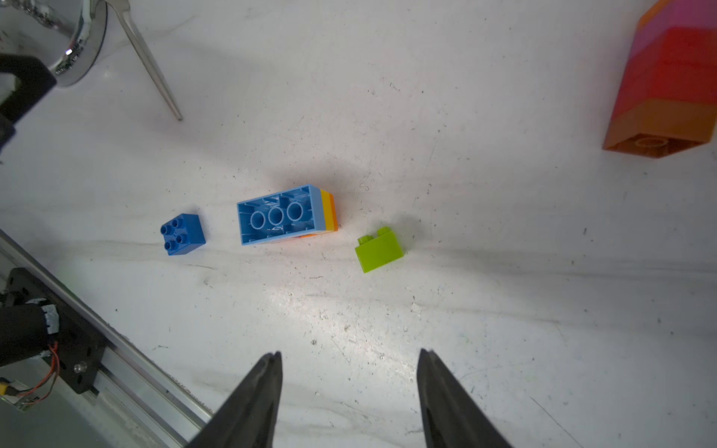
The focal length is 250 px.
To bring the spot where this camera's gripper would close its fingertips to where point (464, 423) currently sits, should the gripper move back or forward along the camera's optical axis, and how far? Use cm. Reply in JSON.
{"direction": "back", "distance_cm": 3.3}

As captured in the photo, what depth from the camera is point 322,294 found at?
227mm

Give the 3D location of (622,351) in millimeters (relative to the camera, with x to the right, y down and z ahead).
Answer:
(182, 79, 166)

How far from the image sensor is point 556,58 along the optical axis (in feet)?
0.606

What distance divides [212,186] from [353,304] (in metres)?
0.188

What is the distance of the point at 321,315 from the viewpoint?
0.743 ft

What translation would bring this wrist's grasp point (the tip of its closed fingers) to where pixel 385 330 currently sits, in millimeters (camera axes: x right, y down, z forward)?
(30, 33, 115)

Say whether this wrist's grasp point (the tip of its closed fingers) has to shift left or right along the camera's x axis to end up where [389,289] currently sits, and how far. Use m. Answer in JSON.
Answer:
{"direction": "right", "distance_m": 0.034}

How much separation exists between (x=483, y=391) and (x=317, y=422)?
142mm

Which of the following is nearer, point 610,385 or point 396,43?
point 610,385

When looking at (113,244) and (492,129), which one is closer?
(492,129)

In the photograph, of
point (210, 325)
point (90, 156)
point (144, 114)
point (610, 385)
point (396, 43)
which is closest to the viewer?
point (610, 385)

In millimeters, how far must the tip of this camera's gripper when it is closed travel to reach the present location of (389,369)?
132

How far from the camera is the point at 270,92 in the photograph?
252mm

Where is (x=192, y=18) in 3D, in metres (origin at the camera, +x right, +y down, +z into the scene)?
(-0.177, -0.219, 0.285)

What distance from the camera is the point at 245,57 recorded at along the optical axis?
10.34 inches

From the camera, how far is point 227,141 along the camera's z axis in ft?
0.867

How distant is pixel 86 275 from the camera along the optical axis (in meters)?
0.317

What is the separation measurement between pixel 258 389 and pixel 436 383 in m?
0.055

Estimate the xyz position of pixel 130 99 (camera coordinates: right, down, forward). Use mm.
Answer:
(-269, -143, 309)

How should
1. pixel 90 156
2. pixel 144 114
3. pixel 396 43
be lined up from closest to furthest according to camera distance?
pixel 396 43 < pixel 144 114 < pixel 90 156

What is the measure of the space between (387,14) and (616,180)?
0.214 meters

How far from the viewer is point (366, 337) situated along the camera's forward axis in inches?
8.44

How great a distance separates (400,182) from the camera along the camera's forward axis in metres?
0.212

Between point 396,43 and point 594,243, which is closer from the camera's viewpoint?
point 594,243

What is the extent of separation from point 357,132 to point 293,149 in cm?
6.4

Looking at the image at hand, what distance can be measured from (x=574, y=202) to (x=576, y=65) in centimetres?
9.3
